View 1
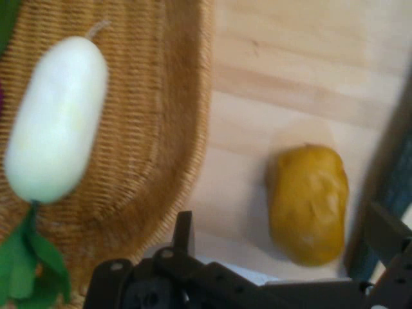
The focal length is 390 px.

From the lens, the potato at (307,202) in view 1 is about 27.4 centimetres away.
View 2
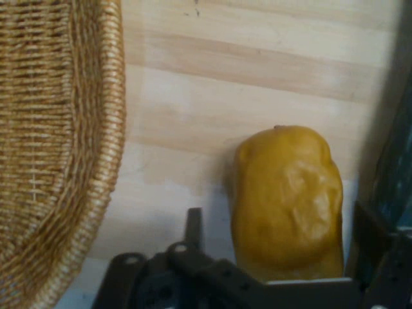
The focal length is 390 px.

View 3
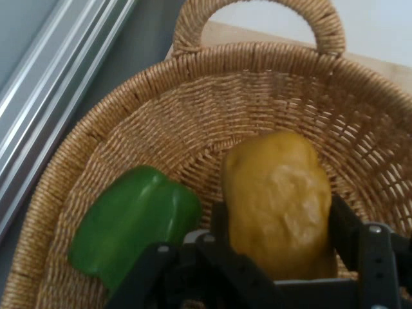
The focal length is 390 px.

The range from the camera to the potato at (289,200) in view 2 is 18.6 centimetres.
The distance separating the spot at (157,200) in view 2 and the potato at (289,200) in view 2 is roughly 8.4 centimetres.
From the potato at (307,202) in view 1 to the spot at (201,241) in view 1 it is 9.8 centimetres.
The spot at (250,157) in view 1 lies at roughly 32.6 centimetres from the camera.
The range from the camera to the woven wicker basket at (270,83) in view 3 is 27.4 centimetres.
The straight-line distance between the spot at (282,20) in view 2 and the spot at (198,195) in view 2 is 12.2 centimetres.
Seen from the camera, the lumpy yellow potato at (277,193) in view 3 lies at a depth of 16.1 centimetres.
